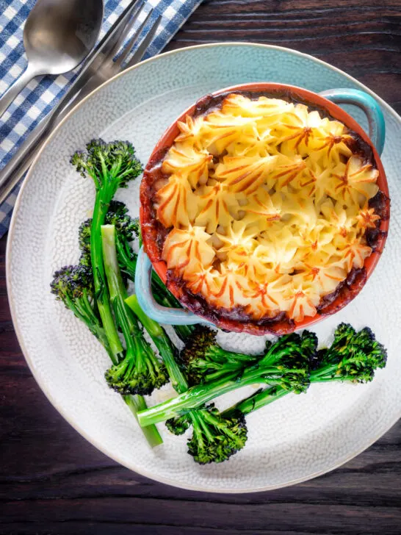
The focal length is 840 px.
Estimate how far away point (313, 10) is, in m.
0.547
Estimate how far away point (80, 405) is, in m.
0.530
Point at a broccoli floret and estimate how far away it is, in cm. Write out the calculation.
Pixel: (106, 184)
Opposite edges: (106, 144), (114, 360)
Apparent span = √((114 − 106)² + (360 − 144)²) = 216 px
Real span ≈ 13.3 cm
Depth = focal length × real span / apparent span = 840 × 13.3 / 216 = 51.7 cm
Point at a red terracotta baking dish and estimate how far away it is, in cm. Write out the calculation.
Pixel: (160, 232)
Opposite edges: (151, 316), (378, 106)
Apparent span = √((378 − 151)² + (316 − 106)²) = 309 px
Real span ≈ 16.7 cm
Depth = focal length × real span / apparent span = 840 × 16.7 / 309 = 45.4 cm
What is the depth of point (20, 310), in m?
0.522
